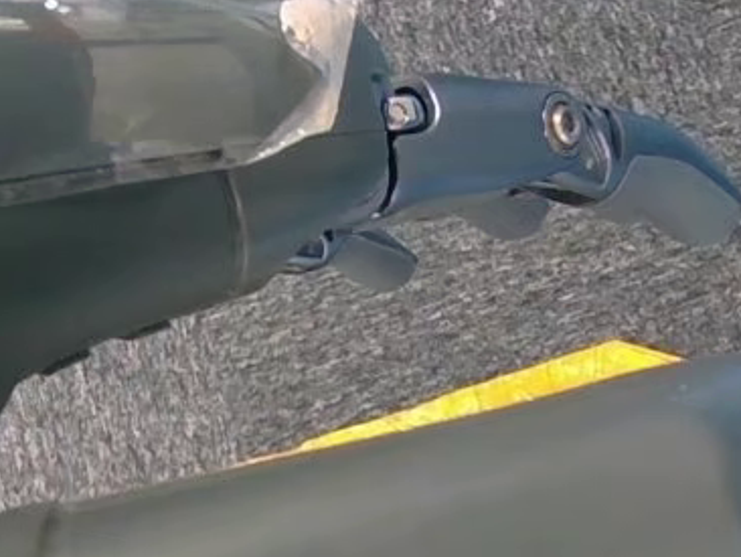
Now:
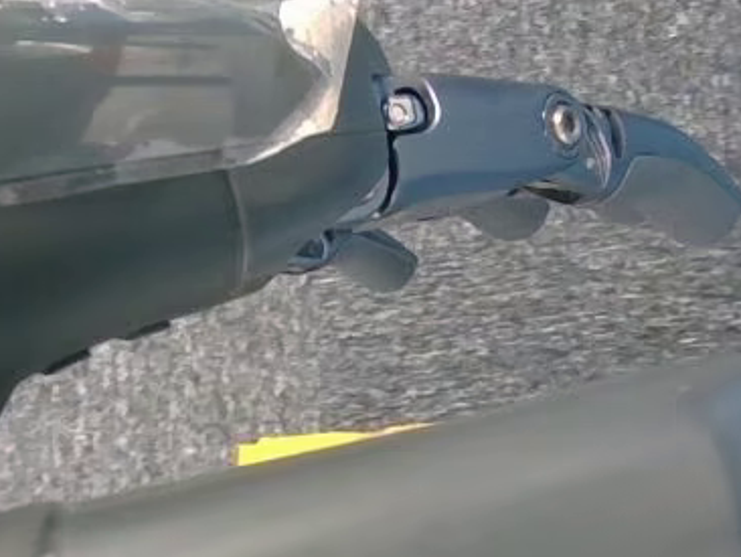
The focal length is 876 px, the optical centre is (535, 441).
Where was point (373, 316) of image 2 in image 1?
[268, 341]
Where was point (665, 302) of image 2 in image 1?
[536, 267]
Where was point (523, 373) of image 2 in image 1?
[419, 362]
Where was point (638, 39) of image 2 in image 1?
[459, 30]
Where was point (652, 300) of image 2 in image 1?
[524, 268]
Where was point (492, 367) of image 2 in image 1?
[390, 363]
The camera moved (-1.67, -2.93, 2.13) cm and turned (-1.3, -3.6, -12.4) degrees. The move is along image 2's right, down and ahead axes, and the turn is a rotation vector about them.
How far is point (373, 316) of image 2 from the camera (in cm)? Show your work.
In image 1: (268, 341)
Lens distortion: small
Without the rotation = (268, 341) rotated by (1.3, 3.6, 12.4) degrees = (355, 274)
Shift in y = 274 - 316 = -42 px
Pixels from centre = 274 - 441 = -167 px
Depth = (focal length * move down - pixels from centre * move ahead) / shift = (876 * (-2.93) - (-167) * 2.13) / (-42) = (-2566.68 - (-355.71)) / (-42) = -2210.97 / (-42) = 52.6 cm
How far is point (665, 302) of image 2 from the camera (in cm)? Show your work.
In image 1: (536, 267)
Lens distortion: small
Without the rotation = (536, 267) rotated by (1.3, 3.6, 12.4) degrees = (631, 256)
Shift in y = 256 - 302 = -46 px
Pixels from centre = 256 - 441 = -185 px
Depth = (focal length * move down - pixels from centre * move ahead) / shift = (876 * (-2.93) - (-185) * 2.13) / (-46) = (-2566.68 - (-394.05)) / (-46) = -2172.63 / (-46) = 47.2 cm
